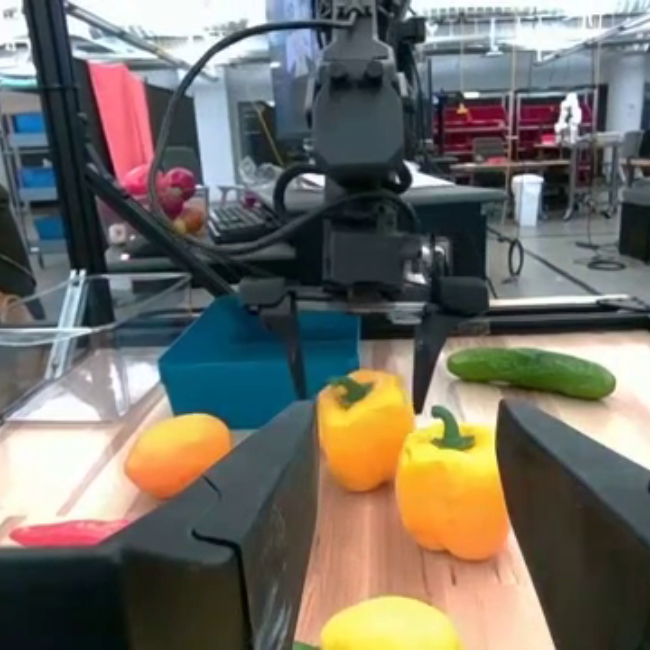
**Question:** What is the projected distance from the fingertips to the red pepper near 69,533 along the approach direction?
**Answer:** 20.4 cm

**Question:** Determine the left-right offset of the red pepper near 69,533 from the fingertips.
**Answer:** Left by 19.1 cm

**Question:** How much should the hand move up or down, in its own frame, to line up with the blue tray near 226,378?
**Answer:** Down by 16.9 cm

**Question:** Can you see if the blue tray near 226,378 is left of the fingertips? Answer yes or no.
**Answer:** Yes

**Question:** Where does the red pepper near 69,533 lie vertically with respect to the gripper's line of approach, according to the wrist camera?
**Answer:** Down by 19.6 cm

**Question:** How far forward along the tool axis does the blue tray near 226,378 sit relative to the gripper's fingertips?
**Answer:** 37.8 cm

